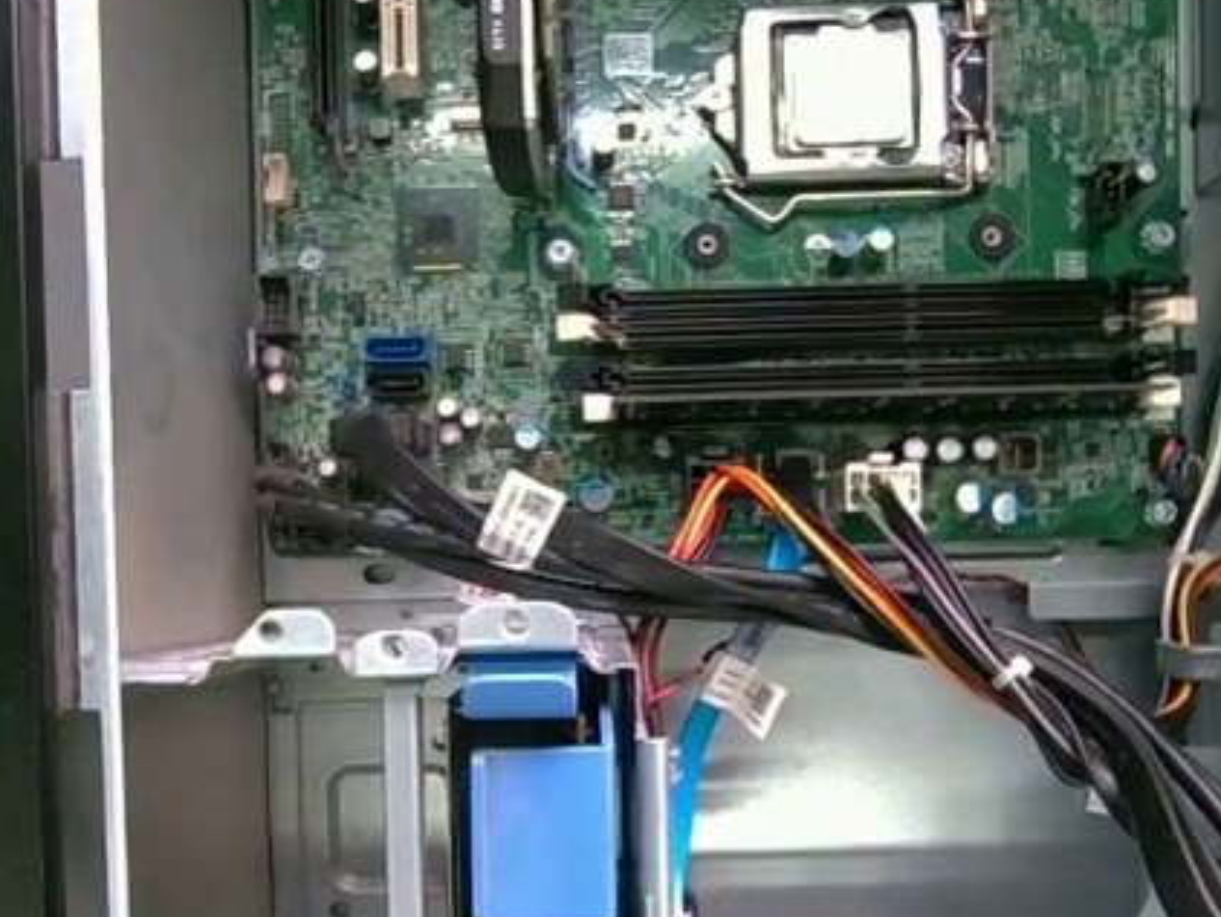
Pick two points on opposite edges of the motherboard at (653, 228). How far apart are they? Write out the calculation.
True size ~ 24.4 cm
Opposite edges: (258, 228), (1179, 228)
Size in pixels = 1179 - 258 = 921 px
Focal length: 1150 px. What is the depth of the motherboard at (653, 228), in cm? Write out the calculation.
Depth = focal length * true size / size in pixels = 1150 * 24.4 / 921 = 30.5 cm
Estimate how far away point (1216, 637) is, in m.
0.28
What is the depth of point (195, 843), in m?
0.26
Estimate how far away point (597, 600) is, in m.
0.25
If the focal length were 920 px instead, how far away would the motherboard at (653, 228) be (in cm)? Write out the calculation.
Depth = focal length * true size / size in pixels = 920 * 24.4 / 921 = 24.4 cm
